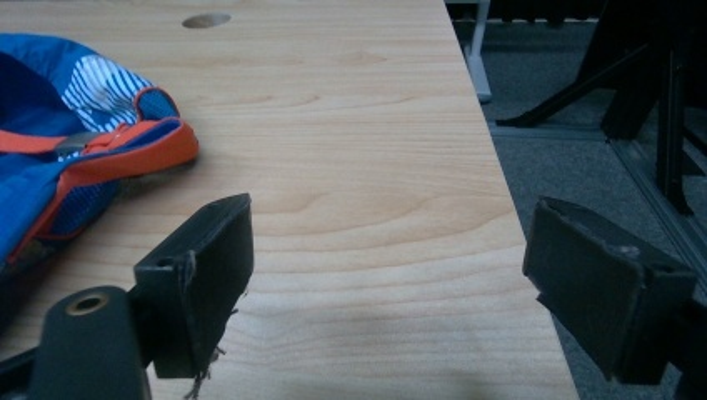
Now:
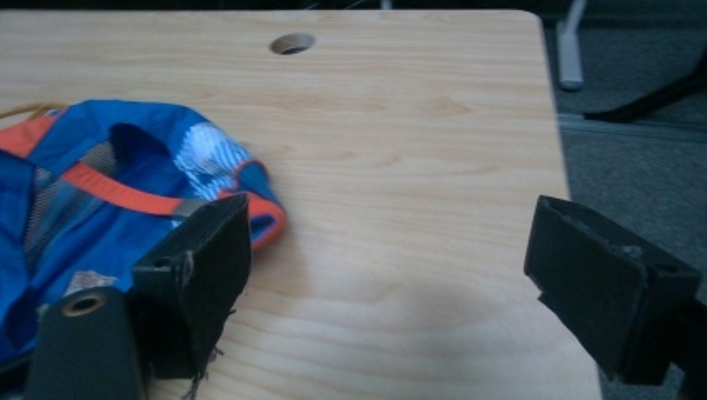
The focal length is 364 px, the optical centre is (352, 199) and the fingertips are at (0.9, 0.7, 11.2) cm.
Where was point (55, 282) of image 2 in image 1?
out of view
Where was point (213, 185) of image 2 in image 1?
[111, 124]
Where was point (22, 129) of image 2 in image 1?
out of view
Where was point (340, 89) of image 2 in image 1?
[257, 51]
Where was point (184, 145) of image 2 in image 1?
[73, 78]
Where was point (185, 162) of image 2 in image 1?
[75, 97]
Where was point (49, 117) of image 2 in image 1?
out of view
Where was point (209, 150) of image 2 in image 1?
[103, 79]
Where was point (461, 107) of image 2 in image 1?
[377, 58]
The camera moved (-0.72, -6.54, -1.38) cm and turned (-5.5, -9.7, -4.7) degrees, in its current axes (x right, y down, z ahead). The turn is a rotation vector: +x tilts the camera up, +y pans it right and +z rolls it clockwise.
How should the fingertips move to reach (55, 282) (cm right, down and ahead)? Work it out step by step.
Match in image 1: out of view, so can't triangulate
Depth: about 21.0 cm
Right of the camera: about -17.3 cm
Down from the camera: about 4.8 cm
Offset = (right, down, depth) - fingertips = (-17.3, 4.8, 21.0) - (0.9, 0.7, 11.2) = (-18.2, 4.1, 9.8) cm
Would the fingertips close on that exact spot? no
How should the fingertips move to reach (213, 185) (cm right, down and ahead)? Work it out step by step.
Match in image 1: (111, 124)
Lens distortion: small
Corrected for the turn = (111, 124) rotated by (5.5, 9.7, 4.7) degrees = (194, 79)
Parallax in y = 79 - 185 = -106 px
Pixels from centre = 79 - 199 = -120 px
Depth = (focal length * move down - pixels from centre * move ahead) / parallax = (364 * (-6.54) - (-120) * (-1.38)) / (-106) = (-2380.56 - 165.6) / (-106) = -2546.16 / (-106) = 24.0 cm
Right of the camera = (x - centre x) * depth / focal length = (213 - 352) * 24.0 / 364 = -9.2 cm
Down from the camera = (y - centre y) * depth / focal length = (185 - 199) * 24.0 / 364 = -0.9 cm
Offset = (right, down, depth) - fingertips = (-9.2, -0.9, 24.0) - (0.9, 0.7, 11.2) = (-10.1, -1.6, 12.8) cm
Would the fingertips close on that exact spot? no
